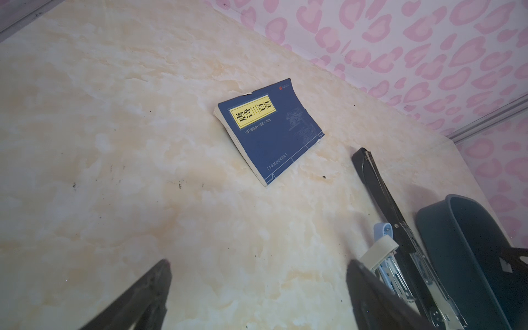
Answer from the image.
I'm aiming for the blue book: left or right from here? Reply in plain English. It's right for the blue book.
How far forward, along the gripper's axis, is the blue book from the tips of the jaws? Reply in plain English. The blue book is 9.4in ahead.
